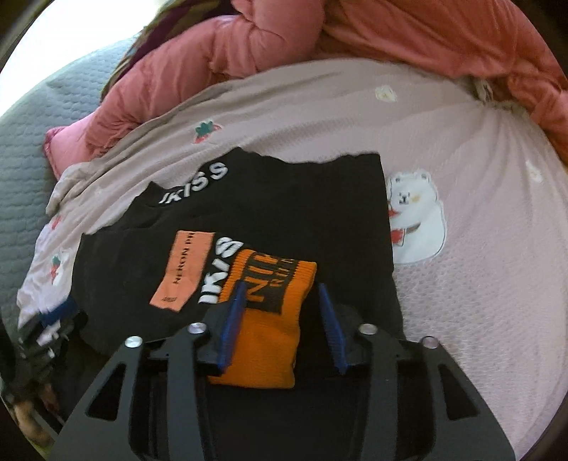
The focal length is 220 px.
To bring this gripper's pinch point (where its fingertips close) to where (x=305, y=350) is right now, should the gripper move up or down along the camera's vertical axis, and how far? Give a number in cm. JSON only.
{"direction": "down", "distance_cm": 2.8}

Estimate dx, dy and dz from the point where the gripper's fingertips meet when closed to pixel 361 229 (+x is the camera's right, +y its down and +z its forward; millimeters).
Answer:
(50, -39, 6)

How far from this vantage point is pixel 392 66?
10.32 inches

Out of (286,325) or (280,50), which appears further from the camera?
(280,50)

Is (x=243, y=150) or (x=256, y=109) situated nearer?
(x=243, y=150)

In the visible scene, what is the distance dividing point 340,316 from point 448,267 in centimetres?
9.3

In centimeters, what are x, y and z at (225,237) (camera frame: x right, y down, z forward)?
(-4.2, 0.3, 15.8)

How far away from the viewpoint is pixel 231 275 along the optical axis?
0.443 ft

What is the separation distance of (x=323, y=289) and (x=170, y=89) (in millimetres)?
466

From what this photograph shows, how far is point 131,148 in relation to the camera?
385mm

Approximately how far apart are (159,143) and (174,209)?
22.0 centimetres

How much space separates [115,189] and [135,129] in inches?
6.78

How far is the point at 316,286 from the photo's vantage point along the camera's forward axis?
0.405 ft

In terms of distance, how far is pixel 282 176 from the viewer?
0.627ft

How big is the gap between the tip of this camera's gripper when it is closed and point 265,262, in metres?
0.022

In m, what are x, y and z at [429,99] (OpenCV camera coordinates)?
(0.214, -0.193, 0.216)

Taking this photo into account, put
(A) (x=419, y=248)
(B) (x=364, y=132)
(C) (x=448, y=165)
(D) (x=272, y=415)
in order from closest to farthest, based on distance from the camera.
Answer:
(D) (x=272, y=415), (A) (x=419, y=248), (C) (x=448, y=165), (B) (x=364, y=132)

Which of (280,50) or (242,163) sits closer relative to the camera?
(242,163)

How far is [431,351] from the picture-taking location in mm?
59

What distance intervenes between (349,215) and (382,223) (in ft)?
0.079

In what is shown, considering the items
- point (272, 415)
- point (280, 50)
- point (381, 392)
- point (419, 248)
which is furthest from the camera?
point (280, 50)

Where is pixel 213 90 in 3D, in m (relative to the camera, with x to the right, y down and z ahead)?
(-0.131, -0.273, 0.337)

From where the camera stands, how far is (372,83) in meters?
0.259

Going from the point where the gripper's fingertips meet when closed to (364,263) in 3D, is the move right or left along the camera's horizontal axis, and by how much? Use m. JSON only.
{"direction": "right", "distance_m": 0.048}

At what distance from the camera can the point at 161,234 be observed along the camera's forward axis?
186 millimetres

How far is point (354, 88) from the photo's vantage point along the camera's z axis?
26.4cm

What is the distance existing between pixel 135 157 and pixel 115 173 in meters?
0.069
